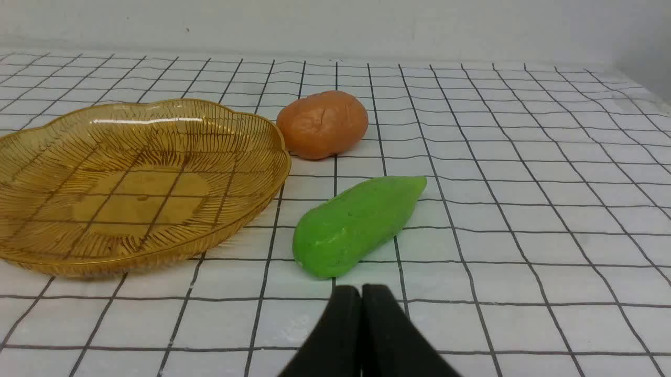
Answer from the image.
Where along the depth axis is pixel <319, 233>, counting from the camera?
(a) 314 millimetres
(b) 544 millimetres
a
what depth is pixel <114, 150> at
(a) 651 millimetres
(b) 328 millimetres
(c) 233 millimetres
(d) 462 millimetres
d
Between pixel <655, 174> and pixel <517, 329>, what's closest to the camera?
(a) pixel <655, 174>
(b) pixel <517, 329>
b
How far away does pixel <425, 140> sit from the point where this was shot?
(a) 296 millimetres
(b) 520 millimetres
b
What's the depth to pixel <432, 161>?
(a) 481 millimetres
(b) 800 millimetres
a
Tell me how far into the scene pixel <212, 355> sits, measured from the camera.
(a) 72 millimetres
(b) 278 millimetres
(c) 113 millimetres
(d) 178 millimetres
b
